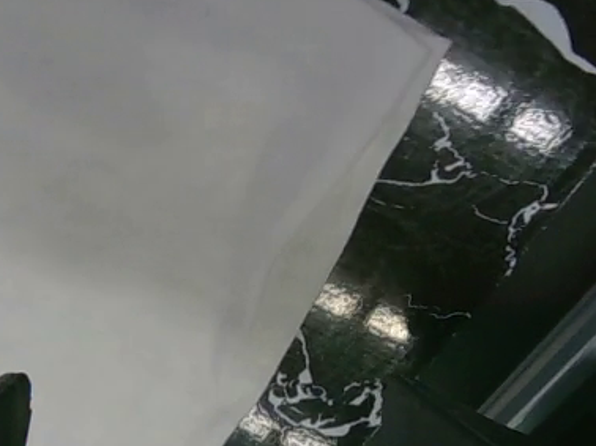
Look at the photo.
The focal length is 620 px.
- TCP lateral offset to the white cloth seen at (76, 155) (millimetres; positive means right): -43
- the white cloth seen at (76, 155) distance along gripper axis (millimetres): 92
